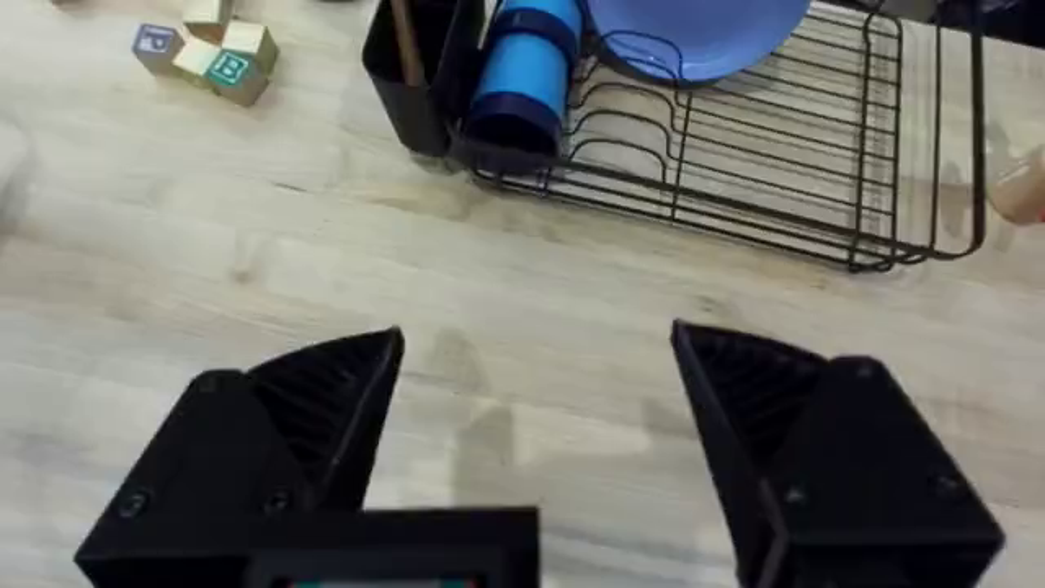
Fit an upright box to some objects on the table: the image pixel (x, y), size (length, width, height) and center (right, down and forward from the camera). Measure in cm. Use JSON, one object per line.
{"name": "wooden letter block", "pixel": [235, 77], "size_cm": [3.4, 3.2, 3.1], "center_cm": [-24.1, -18.0, 50.9]}
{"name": "wooden letter block", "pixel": [157, 48], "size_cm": [3.5, 3.0, 3.1], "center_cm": [-30.6, -20.6, 51.2]}
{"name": "wooden letter block", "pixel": [195, 59], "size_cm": [3.5, 3.4, 3.0], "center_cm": [-27.1, -19.1, 51.1]}
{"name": "wooden letter block", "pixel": [257, 43], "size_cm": [3.5, 3.1, 3.1], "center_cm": [-23.5, -21.1, 51.8]}

